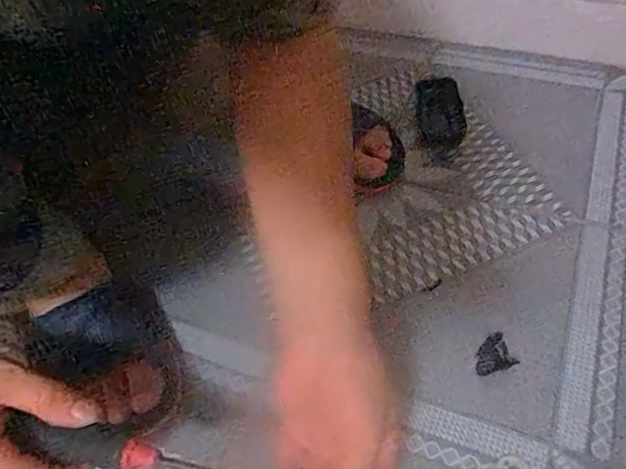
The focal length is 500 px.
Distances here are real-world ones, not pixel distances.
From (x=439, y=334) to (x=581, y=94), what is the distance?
1.273 feet

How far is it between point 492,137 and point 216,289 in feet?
1.175

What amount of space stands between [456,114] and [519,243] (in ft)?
0.641

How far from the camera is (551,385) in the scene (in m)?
0.380

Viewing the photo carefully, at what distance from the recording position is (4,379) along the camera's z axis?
30.4 centimetres

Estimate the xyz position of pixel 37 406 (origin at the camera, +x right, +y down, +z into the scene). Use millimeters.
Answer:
(-156, 99, 305)

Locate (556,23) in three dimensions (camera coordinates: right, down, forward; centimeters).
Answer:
(33.2, -28.8, 65.0)

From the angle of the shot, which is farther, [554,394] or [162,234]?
[162,234]

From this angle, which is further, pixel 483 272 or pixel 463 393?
pixel 483 272

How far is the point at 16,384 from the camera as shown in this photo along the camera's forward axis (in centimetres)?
30.5

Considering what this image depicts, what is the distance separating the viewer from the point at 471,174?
0.542m

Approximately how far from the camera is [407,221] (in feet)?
1.665

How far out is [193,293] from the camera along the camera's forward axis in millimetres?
443

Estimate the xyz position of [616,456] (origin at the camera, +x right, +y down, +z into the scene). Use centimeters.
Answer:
(22.3, 16.3, 34.2)

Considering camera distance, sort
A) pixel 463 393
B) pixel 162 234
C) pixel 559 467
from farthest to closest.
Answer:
pixel 162 234
pixel 463 393
pixel 559 467

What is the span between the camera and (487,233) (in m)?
0.483

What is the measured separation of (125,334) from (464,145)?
1.321 ft

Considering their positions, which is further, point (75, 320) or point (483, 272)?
point (483, 272)

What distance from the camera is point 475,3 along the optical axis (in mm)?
690

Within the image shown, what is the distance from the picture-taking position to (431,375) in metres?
0.400

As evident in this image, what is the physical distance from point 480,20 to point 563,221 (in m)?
0.362

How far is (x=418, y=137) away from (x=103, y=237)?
0.356 meters

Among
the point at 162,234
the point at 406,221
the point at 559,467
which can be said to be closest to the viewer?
the point at 559,467
